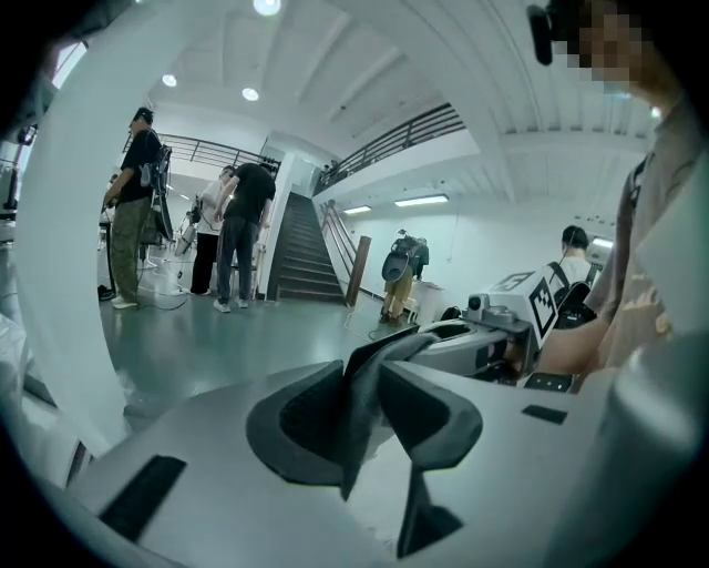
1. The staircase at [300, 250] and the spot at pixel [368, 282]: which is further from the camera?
spot at pixel [368, 282]
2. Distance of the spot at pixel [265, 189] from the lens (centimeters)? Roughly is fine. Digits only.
145
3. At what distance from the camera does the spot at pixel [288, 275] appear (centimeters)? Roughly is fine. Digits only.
261
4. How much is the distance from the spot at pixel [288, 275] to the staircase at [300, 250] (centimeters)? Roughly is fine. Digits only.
82
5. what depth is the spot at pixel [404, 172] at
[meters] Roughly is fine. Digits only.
2.27
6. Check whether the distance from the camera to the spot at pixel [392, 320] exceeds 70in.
yes
